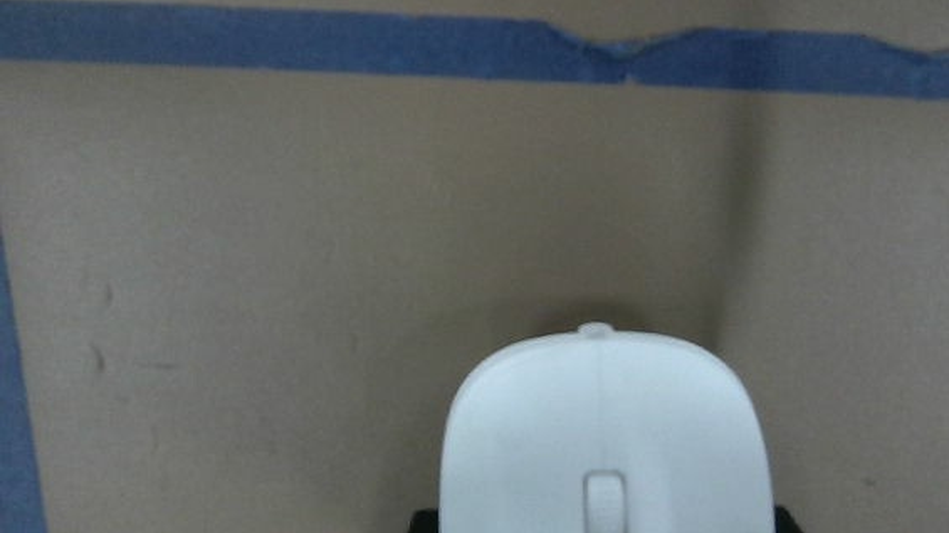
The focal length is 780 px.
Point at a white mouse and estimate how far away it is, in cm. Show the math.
Position in the image: (607, 493)
Edge pixels: (440, 496), (771, 496)
Size in pixels = 771 − 440 = 331 px
Real size ≈ 5.8 cm
Depth = focal length × real size / size in pixels = 780 × 5.8 / 331 = 13.7 cm
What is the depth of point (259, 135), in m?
0.136
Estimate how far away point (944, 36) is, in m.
0.131
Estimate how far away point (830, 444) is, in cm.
15.3
